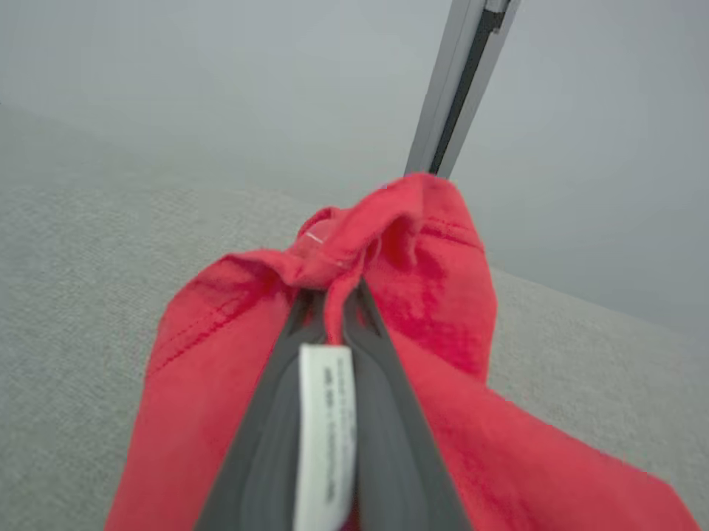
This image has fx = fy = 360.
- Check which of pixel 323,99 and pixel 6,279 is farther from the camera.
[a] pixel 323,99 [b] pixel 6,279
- a
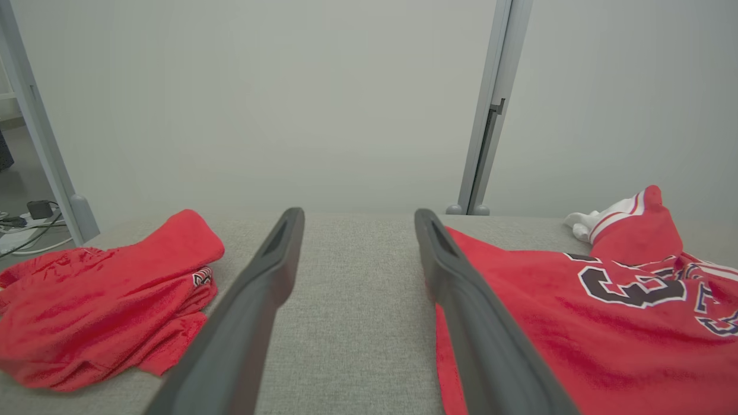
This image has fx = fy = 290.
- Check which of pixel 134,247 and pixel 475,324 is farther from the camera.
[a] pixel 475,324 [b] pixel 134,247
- b
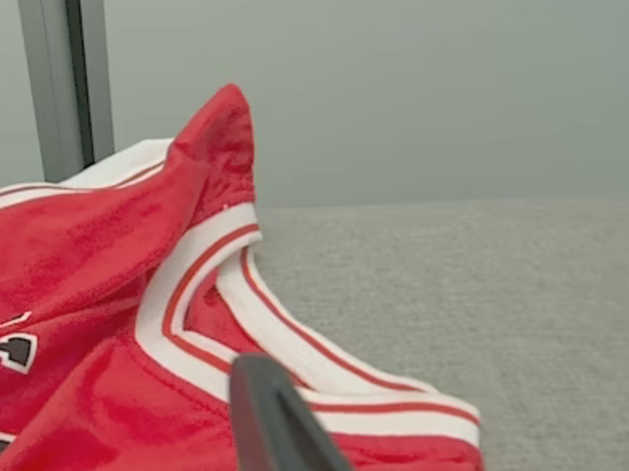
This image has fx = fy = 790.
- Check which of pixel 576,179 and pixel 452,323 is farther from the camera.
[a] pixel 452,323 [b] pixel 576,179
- b
